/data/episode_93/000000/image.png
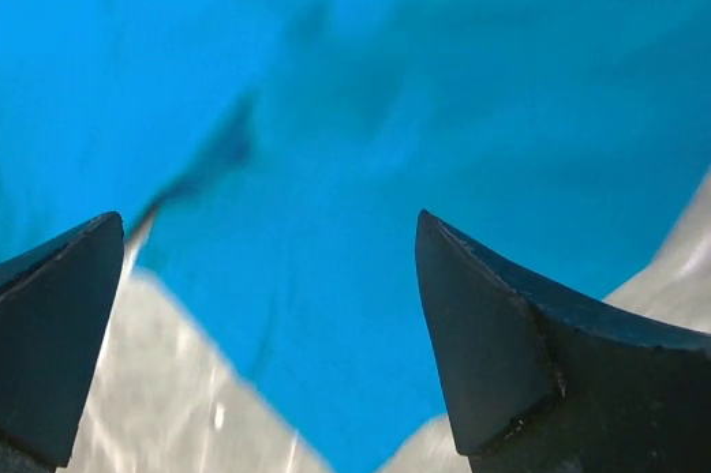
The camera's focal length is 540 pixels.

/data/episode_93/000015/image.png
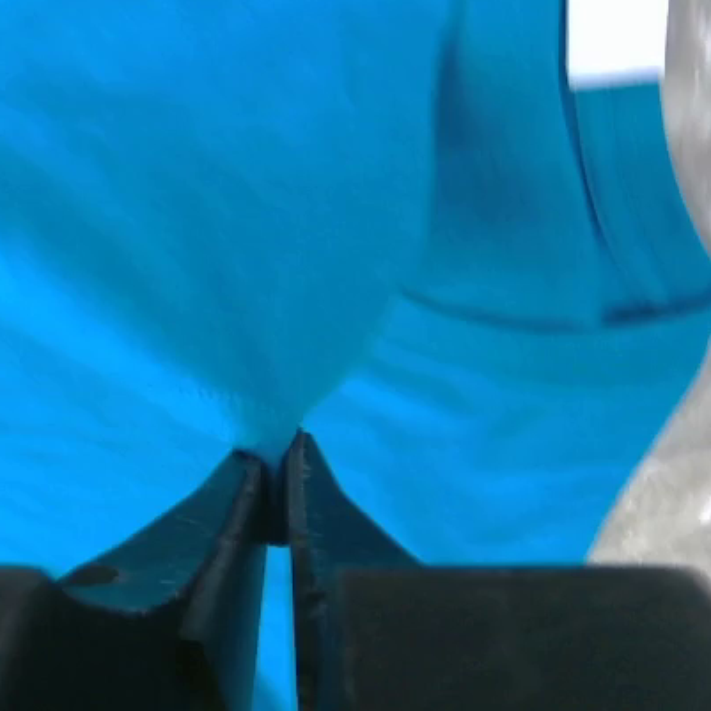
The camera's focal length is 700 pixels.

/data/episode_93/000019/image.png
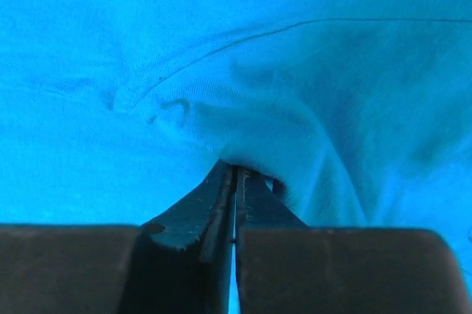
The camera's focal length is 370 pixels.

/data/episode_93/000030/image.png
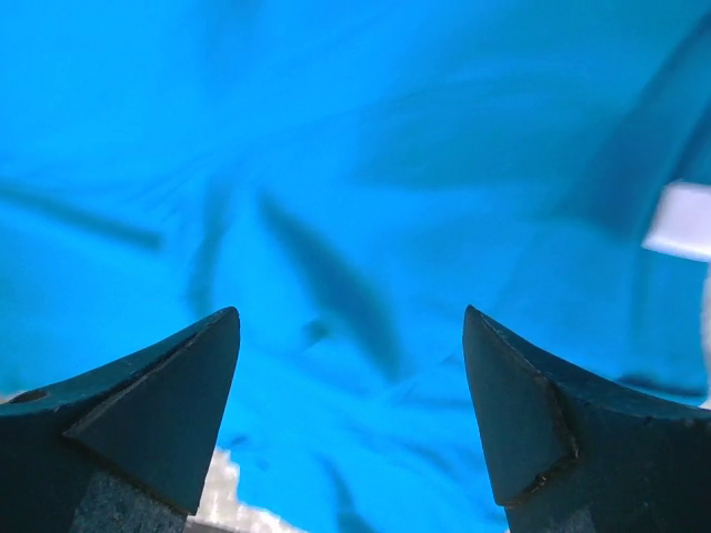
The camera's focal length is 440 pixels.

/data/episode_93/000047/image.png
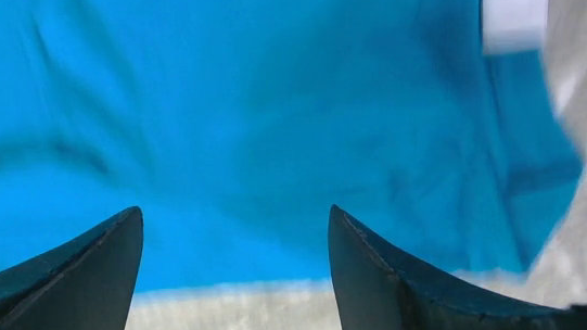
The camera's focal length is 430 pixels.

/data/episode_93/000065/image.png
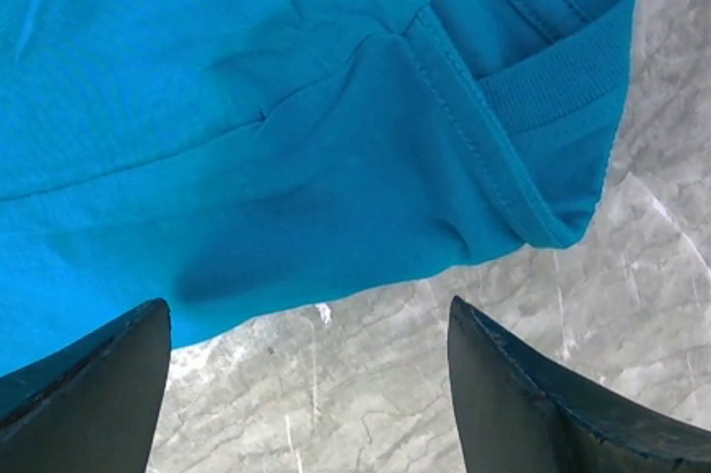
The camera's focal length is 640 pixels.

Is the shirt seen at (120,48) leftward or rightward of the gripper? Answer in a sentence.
Aligning the TCP with the shirt seen at (120,48) requires a shift to the left.

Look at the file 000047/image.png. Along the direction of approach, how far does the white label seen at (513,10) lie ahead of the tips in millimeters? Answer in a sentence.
Ignoring sideways offset, the white label seen at (513,10) is ahead of the fingertips along the gripper's axis by 91 millimetres.

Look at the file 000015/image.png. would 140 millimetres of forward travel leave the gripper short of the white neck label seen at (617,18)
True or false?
False

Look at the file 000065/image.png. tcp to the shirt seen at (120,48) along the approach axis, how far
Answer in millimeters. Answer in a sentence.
Depth-wise, along the approach, the shirt seen at (120,48) lies in front of the fingers by 48 millimetres.

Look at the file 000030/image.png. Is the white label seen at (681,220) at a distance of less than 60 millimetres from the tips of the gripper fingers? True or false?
False

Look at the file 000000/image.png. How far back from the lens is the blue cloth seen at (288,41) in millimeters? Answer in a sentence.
In camera coordinates, the blue cloth seen at (288,41) has a depth of 257 millimetres.

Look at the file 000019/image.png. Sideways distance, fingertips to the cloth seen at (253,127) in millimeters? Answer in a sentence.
In the left-right direction, the cloth seen at (253,127) is displaced from the claw by 6 millimetres to the right.

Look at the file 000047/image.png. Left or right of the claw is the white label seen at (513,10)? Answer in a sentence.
The white label seen at (513,10) lies to the gripper's right.

